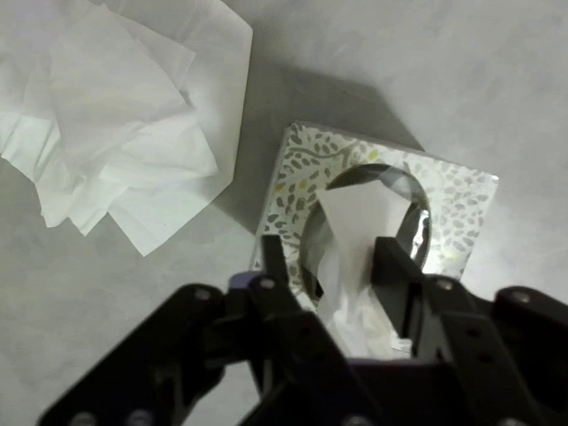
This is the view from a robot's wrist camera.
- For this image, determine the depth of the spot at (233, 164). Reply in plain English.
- The depth is 367mm.
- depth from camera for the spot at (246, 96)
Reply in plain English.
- The camera is 356mm from the spot at (246, 96).
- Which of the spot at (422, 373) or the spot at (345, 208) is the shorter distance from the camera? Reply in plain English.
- The spot at (422, 373) is in front.
